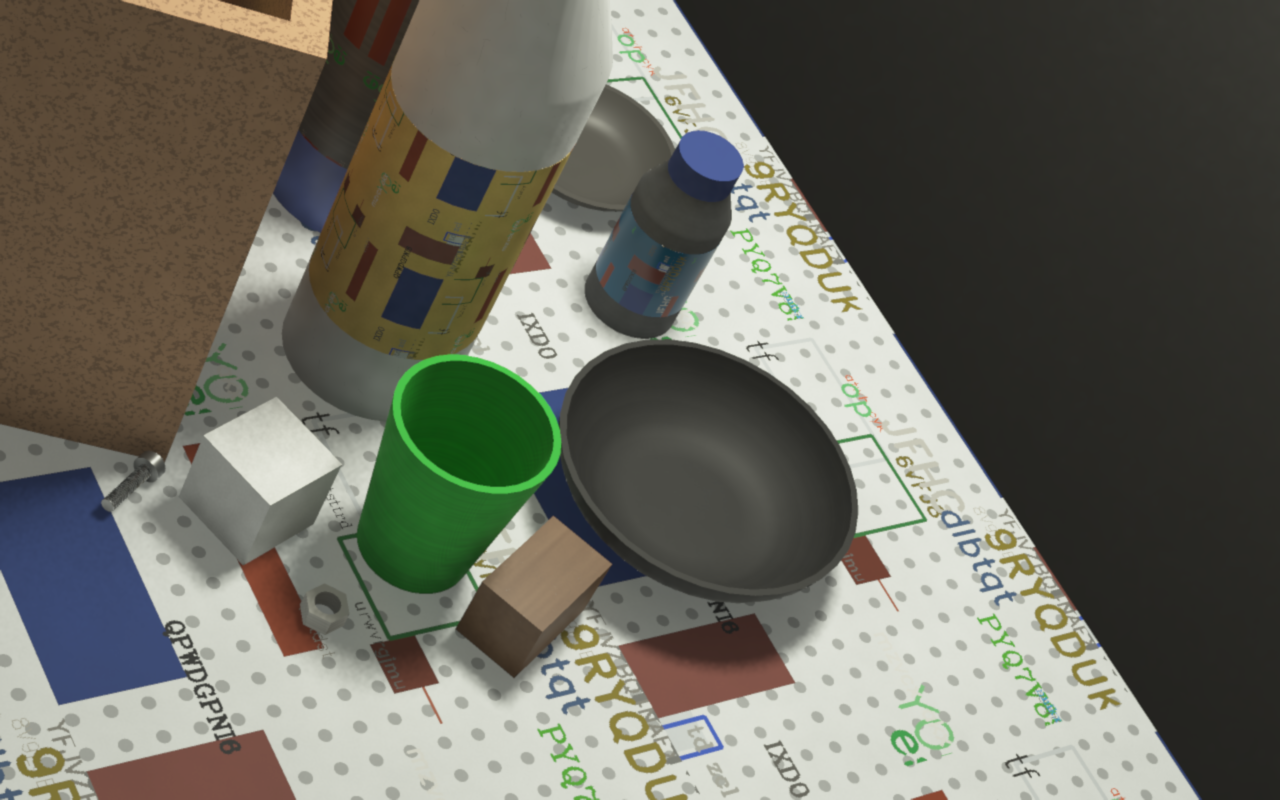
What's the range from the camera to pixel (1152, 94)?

142.2 centimetres.

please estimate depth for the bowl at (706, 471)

112.9 centimetres.

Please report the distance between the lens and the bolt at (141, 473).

100.7 centimetres.

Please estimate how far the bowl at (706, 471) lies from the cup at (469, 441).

13.5 centimetres.

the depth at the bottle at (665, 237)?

112.8 centimetres.

